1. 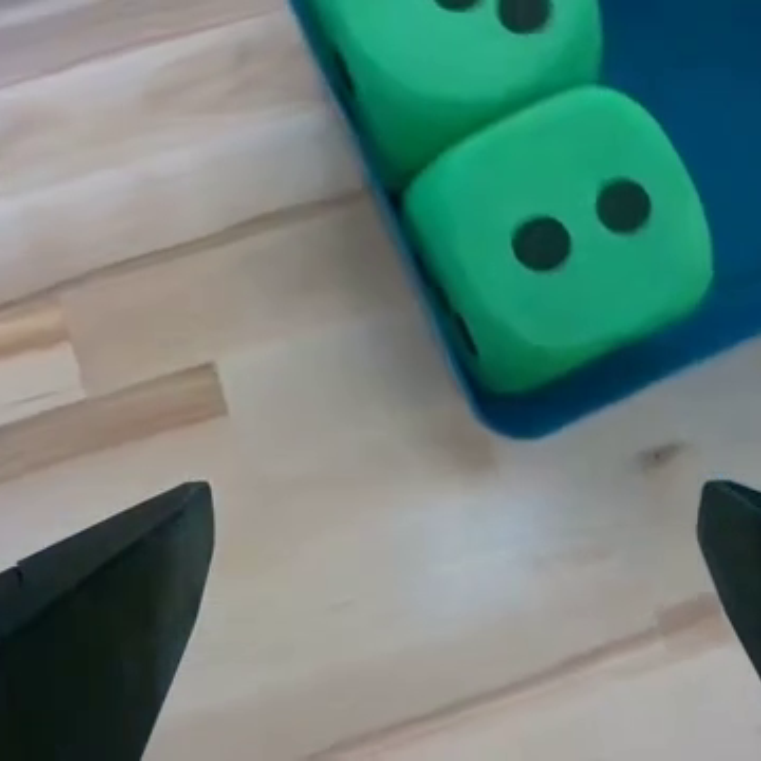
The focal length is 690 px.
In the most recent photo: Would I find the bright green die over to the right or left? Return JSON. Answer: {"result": "right"}
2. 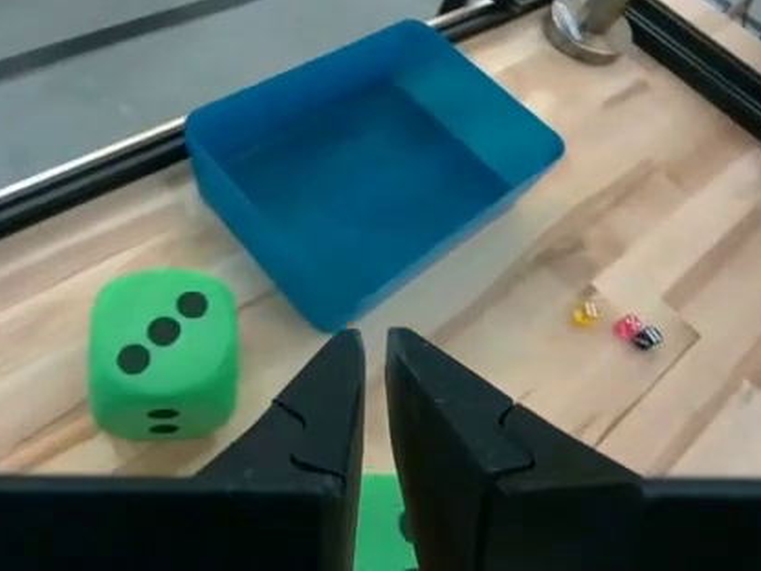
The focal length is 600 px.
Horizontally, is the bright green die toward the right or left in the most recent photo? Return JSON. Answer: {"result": "left"}
